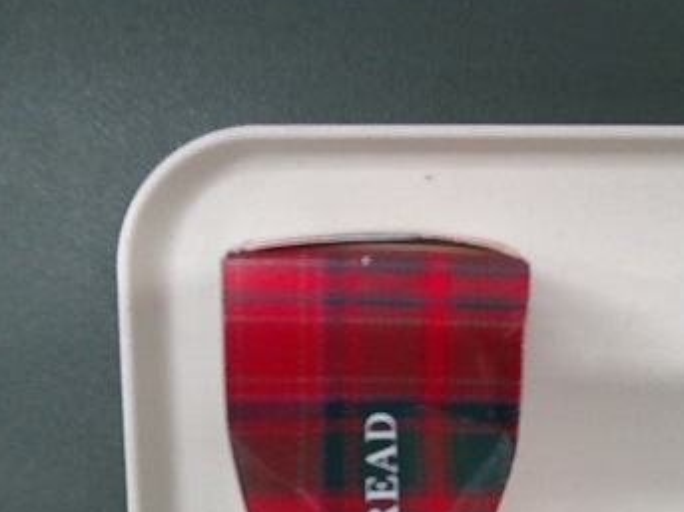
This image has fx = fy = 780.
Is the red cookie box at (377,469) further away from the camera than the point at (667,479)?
No.

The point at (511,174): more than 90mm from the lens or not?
Yes.

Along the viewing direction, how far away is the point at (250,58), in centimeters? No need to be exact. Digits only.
21

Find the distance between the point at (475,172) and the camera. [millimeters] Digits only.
206

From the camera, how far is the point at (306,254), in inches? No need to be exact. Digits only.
4

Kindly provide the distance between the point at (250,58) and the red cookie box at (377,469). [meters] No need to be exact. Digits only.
0.14

